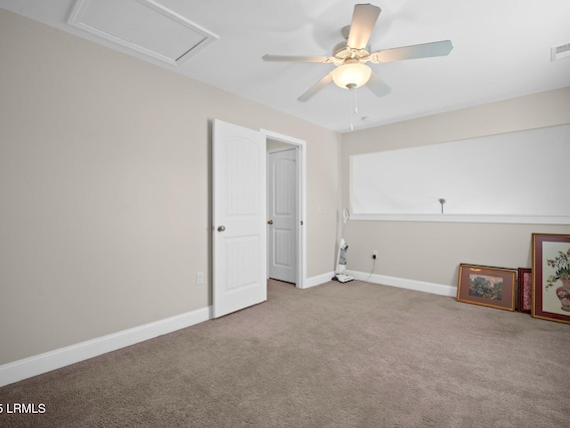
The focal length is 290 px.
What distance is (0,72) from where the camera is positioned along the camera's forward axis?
1917 mm

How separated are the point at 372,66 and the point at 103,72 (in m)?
2.34

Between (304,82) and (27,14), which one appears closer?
(27,14)

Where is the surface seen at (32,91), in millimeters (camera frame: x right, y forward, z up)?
(-1789, 2034, 866)

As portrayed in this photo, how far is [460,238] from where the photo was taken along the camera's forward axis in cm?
381

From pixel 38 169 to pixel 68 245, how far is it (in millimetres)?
578

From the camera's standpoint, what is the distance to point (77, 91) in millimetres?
2229

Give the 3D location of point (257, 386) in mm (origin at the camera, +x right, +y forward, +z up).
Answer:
(-177, 1882, -1136)

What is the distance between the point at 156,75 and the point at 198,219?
4.64ft

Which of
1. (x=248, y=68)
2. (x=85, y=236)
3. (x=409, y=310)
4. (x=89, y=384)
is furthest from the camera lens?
(x=409, y=310)

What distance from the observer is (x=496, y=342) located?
98.3 inches

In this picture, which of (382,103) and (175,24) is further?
(382,103)

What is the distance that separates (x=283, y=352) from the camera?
7.66ft

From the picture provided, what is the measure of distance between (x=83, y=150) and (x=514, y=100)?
4.55 metres

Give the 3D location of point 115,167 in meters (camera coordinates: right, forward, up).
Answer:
(-1.43, 2.42, 0.39)

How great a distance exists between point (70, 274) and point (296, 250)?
2.89 meters

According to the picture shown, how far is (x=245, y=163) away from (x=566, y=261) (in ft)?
12.1

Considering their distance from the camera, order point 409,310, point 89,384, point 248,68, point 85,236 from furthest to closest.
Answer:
point 409,310, point 248,68, point 85,236, point 89,384

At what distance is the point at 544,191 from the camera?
3.47 m

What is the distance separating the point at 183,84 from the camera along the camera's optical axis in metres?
2.87

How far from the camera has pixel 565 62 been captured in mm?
2587

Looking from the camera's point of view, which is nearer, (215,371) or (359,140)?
(215,371)

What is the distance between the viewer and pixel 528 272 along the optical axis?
3.28 metres
